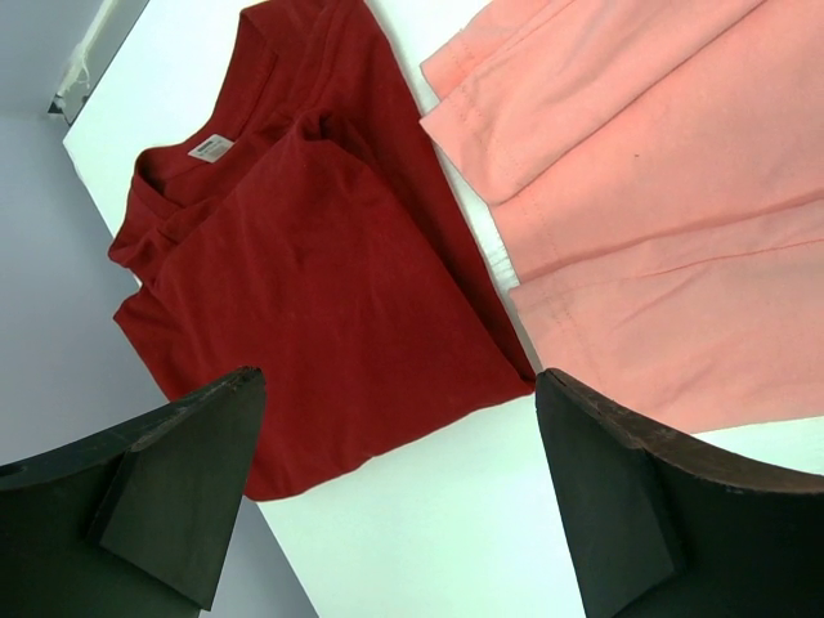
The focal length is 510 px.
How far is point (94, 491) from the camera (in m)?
0.073
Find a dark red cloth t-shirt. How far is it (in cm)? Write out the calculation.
Location: (313, 258)
Endpoints: (217, 103), (372, 454)
Span in pixels = √((372 - 217)² + (454 - 103)²) = 384 px
Real span ≈ 24.8 cm
Depth = focal length · real span / span in pixels = 510 · 24.8 / 384 = 32.9 cm
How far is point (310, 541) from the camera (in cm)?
41.1
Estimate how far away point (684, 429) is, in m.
0.237
